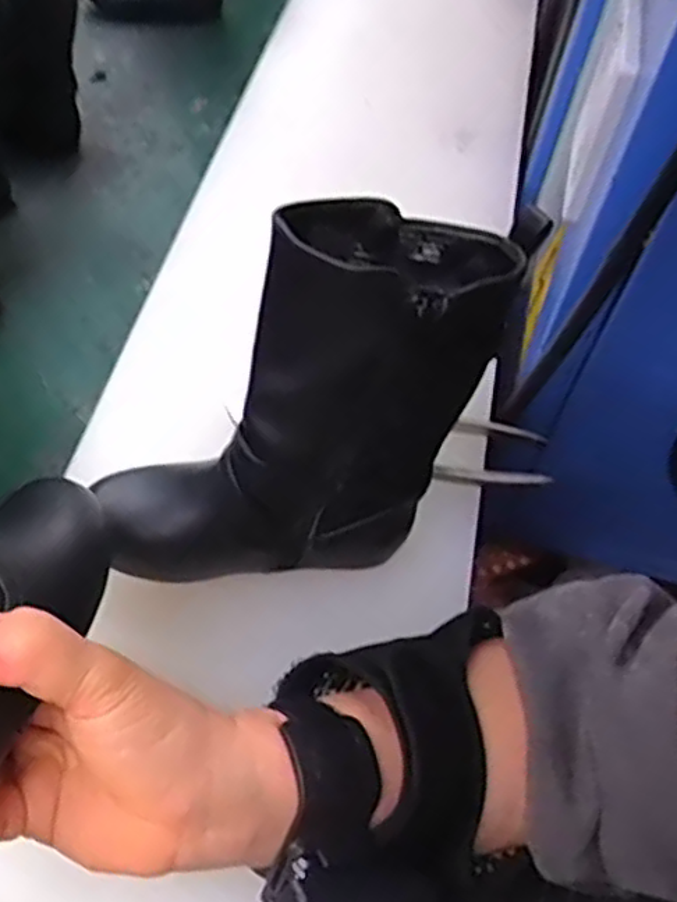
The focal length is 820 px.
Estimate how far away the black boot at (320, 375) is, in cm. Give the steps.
Opposite edges: (436, 222), (196, 581)
Real size ≈ 20.2 cm
Size in the image = √((436 − 196)² + (581 − 222)²) = 432 px
Depth = focal length × real size ÷ size in the image = 820 × 20.2 ÷ 432 = 38.3 cm
